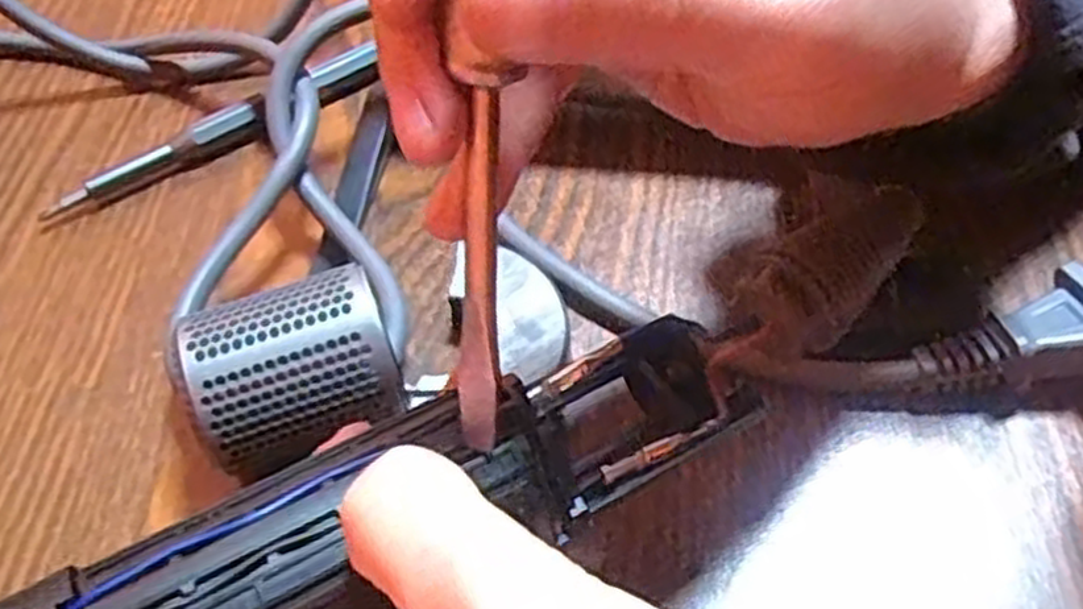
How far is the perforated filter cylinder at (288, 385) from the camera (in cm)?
22.8
